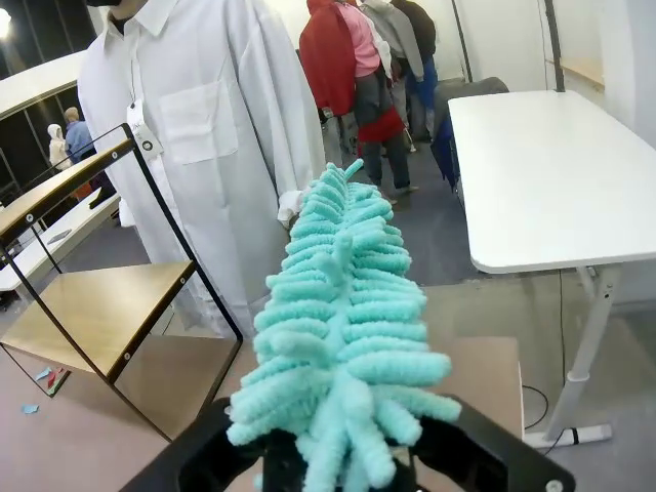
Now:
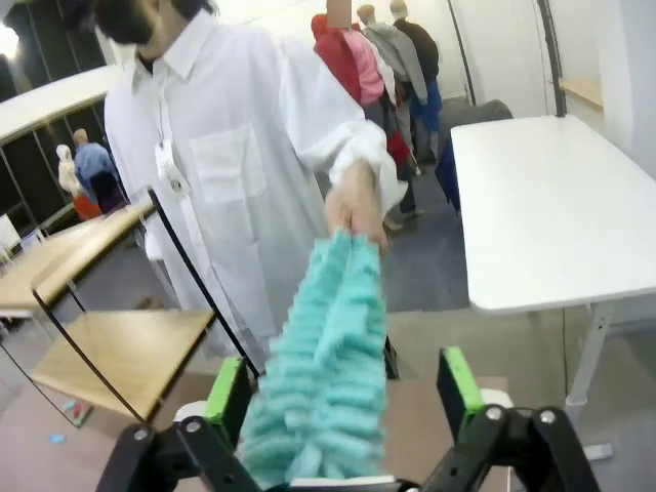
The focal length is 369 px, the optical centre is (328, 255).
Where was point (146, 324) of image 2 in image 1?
[119, 279]
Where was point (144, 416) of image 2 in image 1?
[106, 373]
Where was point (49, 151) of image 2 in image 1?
[41, 130]
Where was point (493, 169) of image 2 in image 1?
[492, 135]
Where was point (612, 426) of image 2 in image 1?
[612, 408]
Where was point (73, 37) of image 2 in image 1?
[65, 17]
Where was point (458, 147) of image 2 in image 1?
[456, 115]
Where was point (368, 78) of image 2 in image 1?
[364, 51]
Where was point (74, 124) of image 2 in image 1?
[65, 102]
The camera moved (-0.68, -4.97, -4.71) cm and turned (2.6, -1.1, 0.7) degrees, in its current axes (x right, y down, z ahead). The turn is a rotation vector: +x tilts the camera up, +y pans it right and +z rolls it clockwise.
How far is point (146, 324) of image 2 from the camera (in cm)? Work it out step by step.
Same point in image 1: (119, 279)
Lens distortion: too large to triangulate
Depth: about 54.7 cm
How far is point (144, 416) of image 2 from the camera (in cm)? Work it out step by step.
Same point in image 1: (106, 373)
Lens distortion: too large to triangulate
Depth: about 37.2 cm
